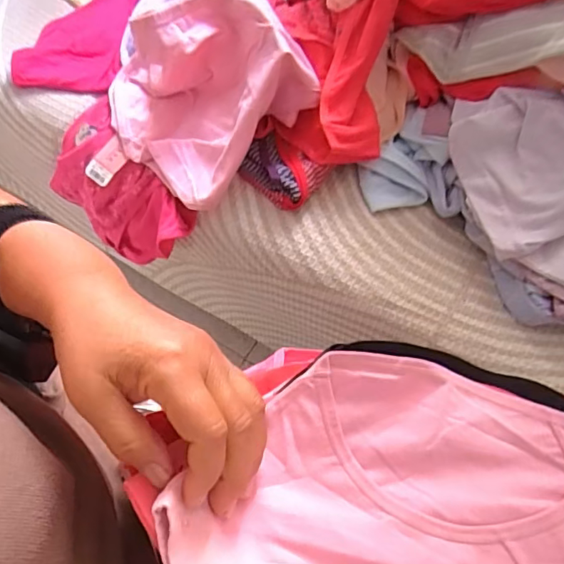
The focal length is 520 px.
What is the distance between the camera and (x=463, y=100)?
54.5 cm

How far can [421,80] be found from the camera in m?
0.573

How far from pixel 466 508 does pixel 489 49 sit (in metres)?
0.421

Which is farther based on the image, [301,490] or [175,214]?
[175,214]

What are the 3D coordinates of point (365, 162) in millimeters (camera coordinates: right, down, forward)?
(87, -124, 579)

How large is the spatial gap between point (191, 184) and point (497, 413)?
0.398 m

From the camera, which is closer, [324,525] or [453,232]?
[324,525]

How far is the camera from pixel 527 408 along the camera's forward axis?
0.300 m

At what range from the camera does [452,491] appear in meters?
0.283

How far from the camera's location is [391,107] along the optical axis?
0.598m

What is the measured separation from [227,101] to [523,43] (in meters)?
0.290

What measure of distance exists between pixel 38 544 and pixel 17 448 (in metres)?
0.049

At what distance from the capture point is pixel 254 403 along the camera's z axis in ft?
0.898

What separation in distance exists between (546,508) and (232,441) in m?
0.170

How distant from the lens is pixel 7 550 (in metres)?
0.208

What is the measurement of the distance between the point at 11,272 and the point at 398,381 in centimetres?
22.9

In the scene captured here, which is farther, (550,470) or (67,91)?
(67,91)

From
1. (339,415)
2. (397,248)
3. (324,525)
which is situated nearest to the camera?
(324,525)

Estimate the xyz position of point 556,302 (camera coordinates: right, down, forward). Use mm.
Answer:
(245, 22, 482)

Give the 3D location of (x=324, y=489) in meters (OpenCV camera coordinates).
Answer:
(0.024, 0.119, 0.286)

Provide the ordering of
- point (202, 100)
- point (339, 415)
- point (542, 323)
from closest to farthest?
point (339, 415), point (542, 323), point (202, 100)

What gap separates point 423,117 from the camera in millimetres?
576

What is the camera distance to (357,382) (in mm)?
303
